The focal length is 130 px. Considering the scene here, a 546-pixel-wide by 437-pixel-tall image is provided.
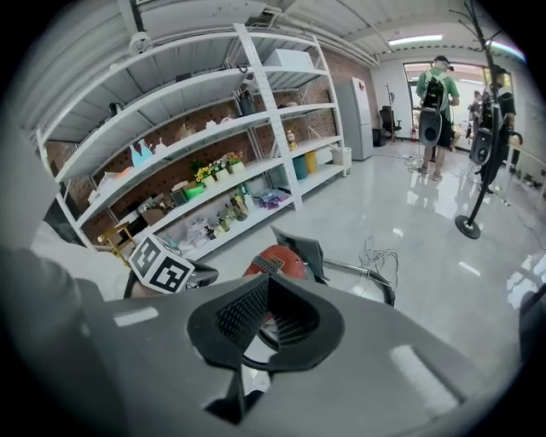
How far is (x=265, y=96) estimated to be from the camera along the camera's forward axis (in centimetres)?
80.8

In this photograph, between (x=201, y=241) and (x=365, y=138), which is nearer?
(x=201, y=241)

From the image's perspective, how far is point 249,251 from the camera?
43.48 inches

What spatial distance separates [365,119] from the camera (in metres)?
1.670

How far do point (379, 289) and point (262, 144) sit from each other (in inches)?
73.70

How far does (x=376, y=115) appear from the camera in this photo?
2.863 meters

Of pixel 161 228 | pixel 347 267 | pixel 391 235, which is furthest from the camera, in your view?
pixel 161 228

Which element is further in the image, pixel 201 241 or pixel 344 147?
pixel 344 147

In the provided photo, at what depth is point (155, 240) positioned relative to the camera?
0.526 ft

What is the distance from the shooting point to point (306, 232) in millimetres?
1091

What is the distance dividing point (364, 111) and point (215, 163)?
2571 millimetres

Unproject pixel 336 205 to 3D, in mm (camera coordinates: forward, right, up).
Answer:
(1271, 659, 119)

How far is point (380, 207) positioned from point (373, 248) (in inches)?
20.56

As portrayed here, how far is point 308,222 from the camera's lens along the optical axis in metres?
1.191

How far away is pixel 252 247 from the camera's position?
1143mm

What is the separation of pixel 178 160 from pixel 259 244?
125.3 cm

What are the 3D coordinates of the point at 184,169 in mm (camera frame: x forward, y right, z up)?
(1221, -990, 525)
